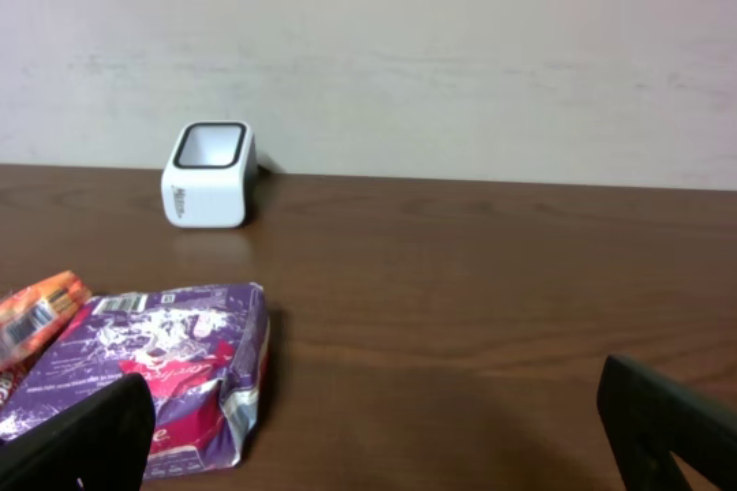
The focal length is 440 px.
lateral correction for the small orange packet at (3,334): left
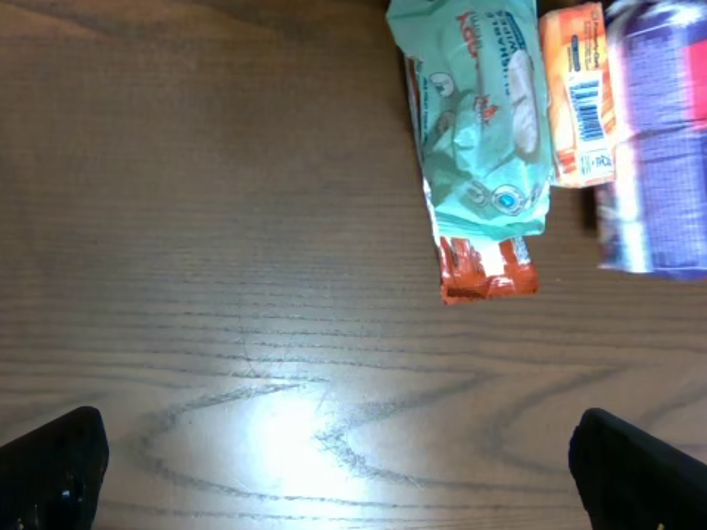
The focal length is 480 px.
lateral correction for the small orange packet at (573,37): right
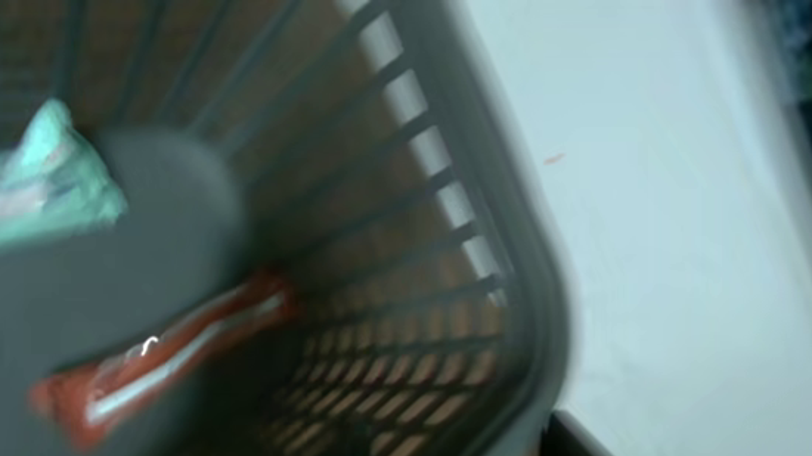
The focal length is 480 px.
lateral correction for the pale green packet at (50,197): left
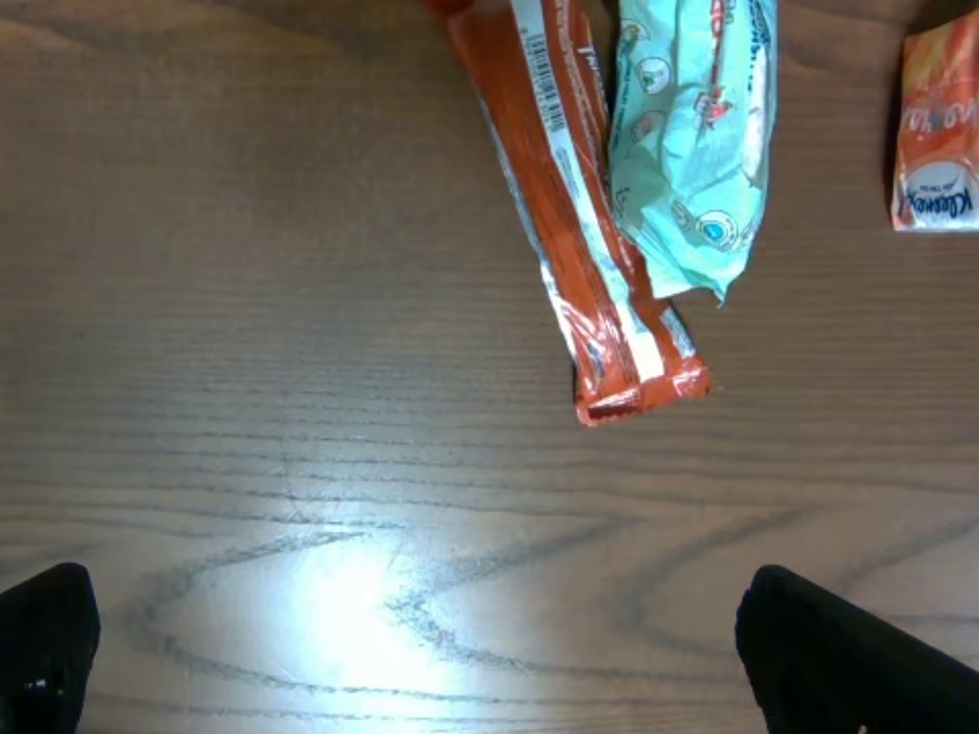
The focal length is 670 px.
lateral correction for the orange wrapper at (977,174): right
